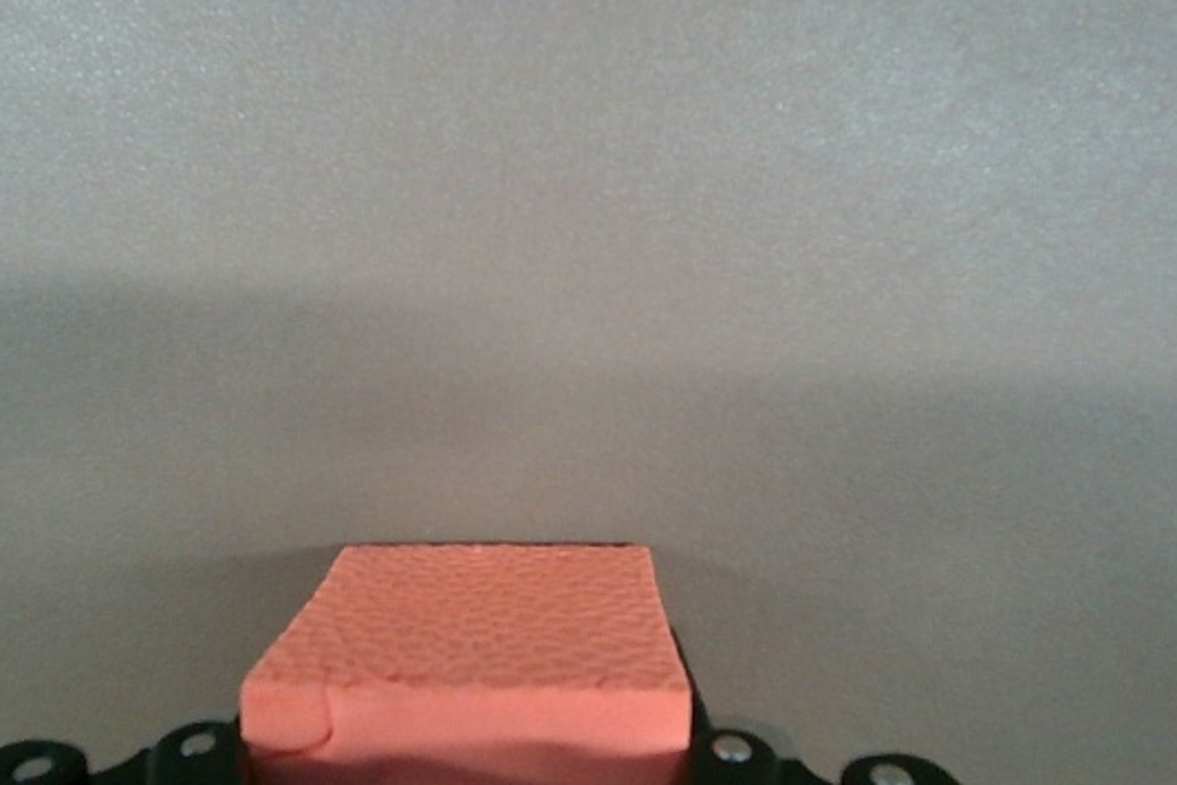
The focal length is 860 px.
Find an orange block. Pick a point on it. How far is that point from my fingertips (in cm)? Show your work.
Where the fingertips would meet: at (489, 694), depth: about 16.4 cm
Orange block: at (470, 715), depth: about 10.9 cm
Ahead = object depth - fingertip depth = 10.9 - 16.4 = -5.5 cm
Right of the fingertips: about 0.1 cm
Down from the fingertips: about -1.8 cm
Total distance = sqrt(ahead^2 + right^2 + down^2) = sqrt((-5.5)^2 + 0.1^2 + (-1.8)^2) = 5.8 cm
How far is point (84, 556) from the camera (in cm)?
16.7
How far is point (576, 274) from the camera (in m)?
0.16
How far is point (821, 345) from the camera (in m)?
0.16
